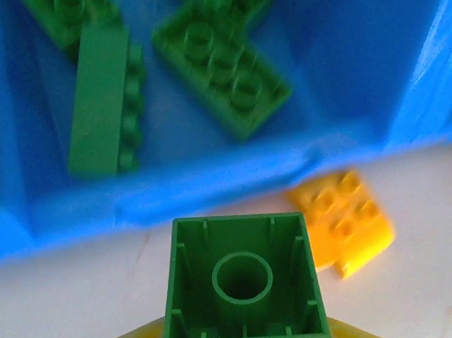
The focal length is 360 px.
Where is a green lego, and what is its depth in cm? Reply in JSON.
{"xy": [246, 320], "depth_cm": 8.8}
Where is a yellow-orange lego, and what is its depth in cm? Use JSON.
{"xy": [349, 231], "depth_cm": 16.7}
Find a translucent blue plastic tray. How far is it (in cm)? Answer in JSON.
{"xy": [376, 59], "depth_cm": 12.9}
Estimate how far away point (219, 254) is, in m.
0.100
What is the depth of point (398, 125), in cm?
12.9
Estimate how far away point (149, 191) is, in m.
0.121
